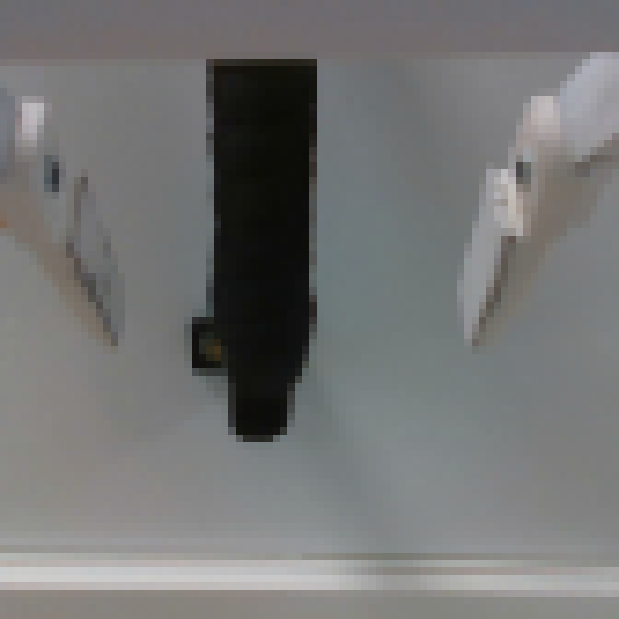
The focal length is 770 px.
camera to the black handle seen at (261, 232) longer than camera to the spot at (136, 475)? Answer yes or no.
No
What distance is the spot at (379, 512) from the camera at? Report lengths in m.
0.332 metres
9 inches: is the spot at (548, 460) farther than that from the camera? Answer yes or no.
Yes
